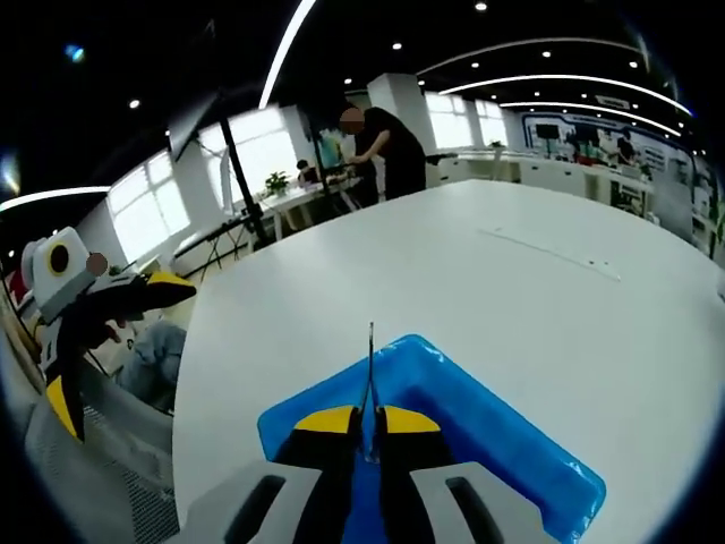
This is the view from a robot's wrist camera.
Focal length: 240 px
1. Does the surface at (x=538, y=168) appear deeper in the image than the blue plastic container at (x=499, y=443)? Format: JSON
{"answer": true}
2. In terms of depth, which comes first from the camera: the surface at (x=170, y=231) or the surface at (x=366, y=243)? Format: JSON
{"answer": "surface at (x=366, y=243)"}
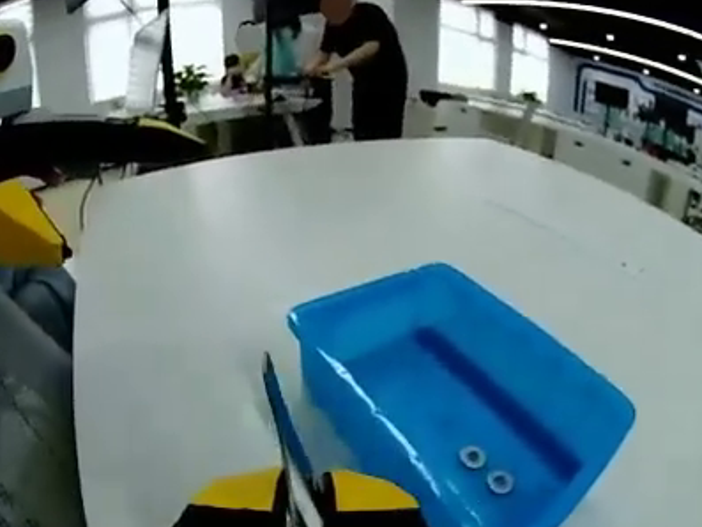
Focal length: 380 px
3. Does the white table at (x=262, y=216) appear deeper in the image than the blue container at (x=354, y=322)? Format: JSON
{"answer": true}
4. In terms of depth, which comes first from the camera: the surface at (x=550, y=402) or the surface at (x=262, y=310)? Format: JSON
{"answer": "surface at (x=550, y=402)"}
